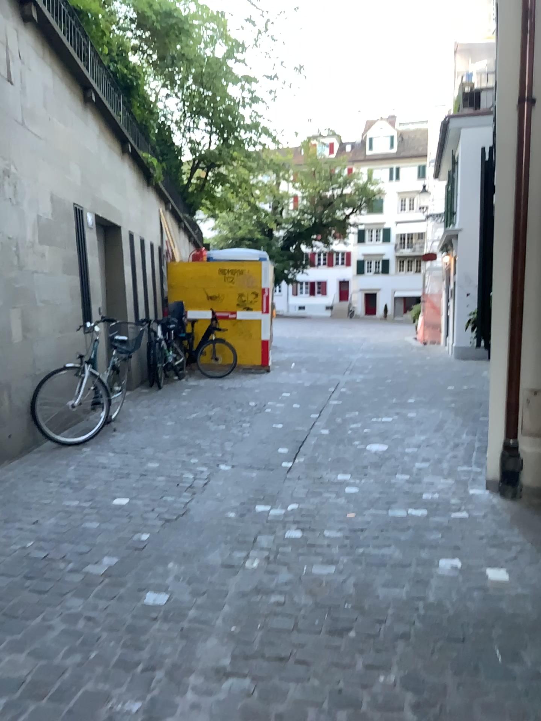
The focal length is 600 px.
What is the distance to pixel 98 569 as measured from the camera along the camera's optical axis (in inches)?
111

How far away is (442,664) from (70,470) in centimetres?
313

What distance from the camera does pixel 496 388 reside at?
12.5ft

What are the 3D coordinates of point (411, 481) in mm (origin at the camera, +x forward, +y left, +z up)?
(4242, -1003, -912)

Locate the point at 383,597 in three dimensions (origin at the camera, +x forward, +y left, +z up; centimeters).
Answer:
(260, -49, -106)

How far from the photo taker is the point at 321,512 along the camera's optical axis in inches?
146

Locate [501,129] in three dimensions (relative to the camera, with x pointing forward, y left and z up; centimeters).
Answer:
(380, -147, 141)

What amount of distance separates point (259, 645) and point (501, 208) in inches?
116

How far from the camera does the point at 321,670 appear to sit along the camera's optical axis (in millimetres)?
2088

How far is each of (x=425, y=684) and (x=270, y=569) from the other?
105 cm

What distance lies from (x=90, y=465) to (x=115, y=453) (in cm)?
38

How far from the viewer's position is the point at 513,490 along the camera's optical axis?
382cm

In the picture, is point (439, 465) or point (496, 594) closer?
point (496, 594)

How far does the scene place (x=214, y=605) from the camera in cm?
255

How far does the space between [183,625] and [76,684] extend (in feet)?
1.63

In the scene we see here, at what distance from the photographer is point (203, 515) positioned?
3.63m

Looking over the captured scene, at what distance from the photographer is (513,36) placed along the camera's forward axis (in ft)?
12.2

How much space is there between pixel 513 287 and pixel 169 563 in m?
2.54

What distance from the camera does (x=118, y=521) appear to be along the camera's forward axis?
345 cm
